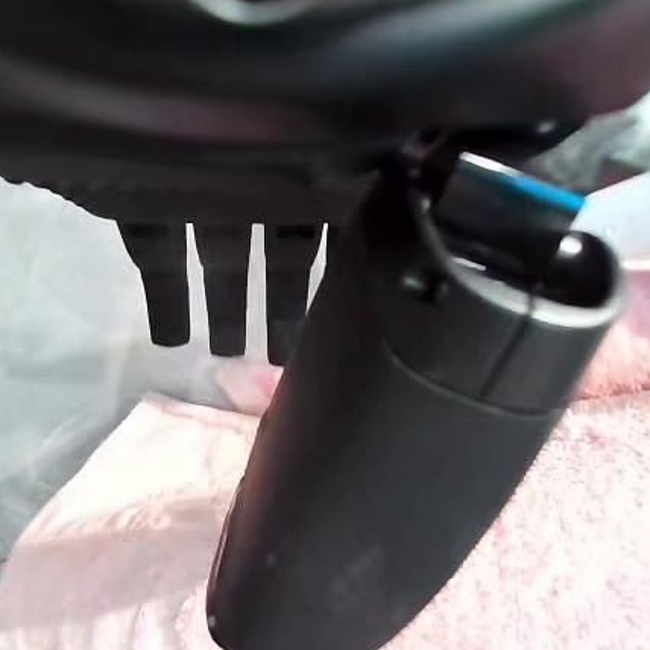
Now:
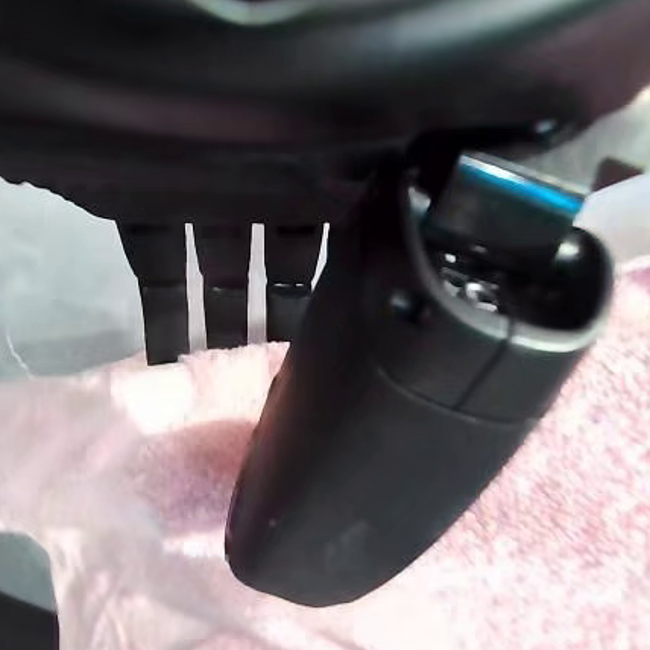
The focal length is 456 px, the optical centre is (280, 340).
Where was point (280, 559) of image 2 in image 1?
on the gripper
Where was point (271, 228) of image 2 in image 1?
on the gripper
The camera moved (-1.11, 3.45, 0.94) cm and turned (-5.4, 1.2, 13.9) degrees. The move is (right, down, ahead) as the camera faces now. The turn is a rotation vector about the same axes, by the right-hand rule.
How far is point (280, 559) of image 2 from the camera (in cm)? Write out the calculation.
In image 1: it moves with the camera, so can't triangulate
Estimated depth ≈ 9.2 cm
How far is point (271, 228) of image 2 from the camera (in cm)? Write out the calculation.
In image 1: it moves with the camera, so can't triangulate
Estimated depth ≈ 12.5 cm
